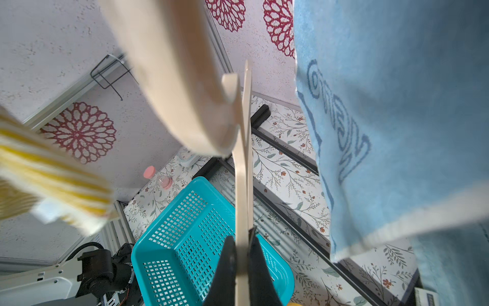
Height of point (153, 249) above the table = 0.06m
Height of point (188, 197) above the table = 0.09m
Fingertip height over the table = 0.39m
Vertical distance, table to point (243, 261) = 0.40m
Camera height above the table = 0.49m
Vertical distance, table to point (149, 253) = 0.07m
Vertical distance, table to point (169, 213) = 0.10m
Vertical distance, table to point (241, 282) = 0.40m
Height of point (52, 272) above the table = 0.21m
